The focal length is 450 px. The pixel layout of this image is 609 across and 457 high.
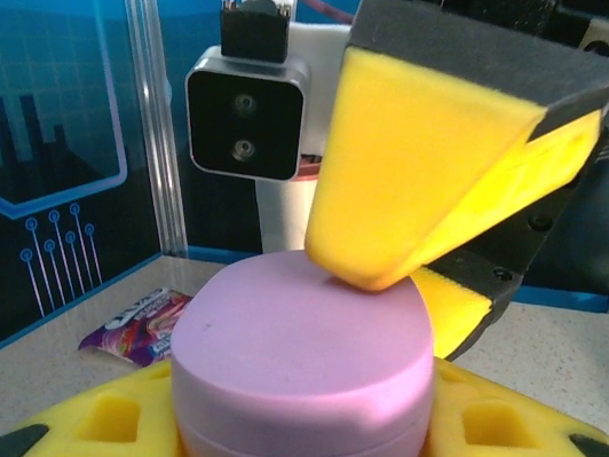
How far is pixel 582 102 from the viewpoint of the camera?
0.239 feet

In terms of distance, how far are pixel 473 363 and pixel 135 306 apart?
39.9cm

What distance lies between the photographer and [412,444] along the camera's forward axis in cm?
5.9

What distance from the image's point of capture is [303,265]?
86 mm

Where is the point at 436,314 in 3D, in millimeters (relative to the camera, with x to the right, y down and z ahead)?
(36, 23, 122)

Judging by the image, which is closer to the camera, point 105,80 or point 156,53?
point 105,80

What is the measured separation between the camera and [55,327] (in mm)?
588

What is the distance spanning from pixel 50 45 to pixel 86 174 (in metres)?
0.189

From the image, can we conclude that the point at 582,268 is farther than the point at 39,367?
Yes

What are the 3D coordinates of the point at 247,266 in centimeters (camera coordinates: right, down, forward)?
(-1.1, 0.7, 8.5)

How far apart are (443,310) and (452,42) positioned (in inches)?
2.85

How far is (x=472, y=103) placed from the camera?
0.066 metres

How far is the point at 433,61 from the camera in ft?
0.237

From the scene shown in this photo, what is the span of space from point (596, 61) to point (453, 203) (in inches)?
1.77

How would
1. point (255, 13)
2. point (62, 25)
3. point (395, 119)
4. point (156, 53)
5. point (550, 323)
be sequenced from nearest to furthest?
1. point (395, 119)
2. point (255, 13)
3. point (550, 323)
4. point (62, 25)
5. point (156, 53)

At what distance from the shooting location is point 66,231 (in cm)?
66.2

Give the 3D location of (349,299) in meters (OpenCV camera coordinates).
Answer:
(0.007, 0.011, 0.073)

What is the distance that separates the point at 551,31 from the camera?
0.117 metres

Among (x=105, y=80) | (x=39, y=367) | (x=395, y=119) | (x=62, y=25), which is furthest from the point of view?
(x=105, y=80)

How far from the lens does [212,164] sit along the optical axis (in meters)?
0.166

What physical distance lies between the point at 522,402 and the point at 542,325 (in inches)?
21.62

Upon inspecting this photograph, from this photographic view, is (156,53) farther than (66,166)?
Yes

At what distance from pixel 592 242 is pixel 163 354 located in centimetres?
57.3
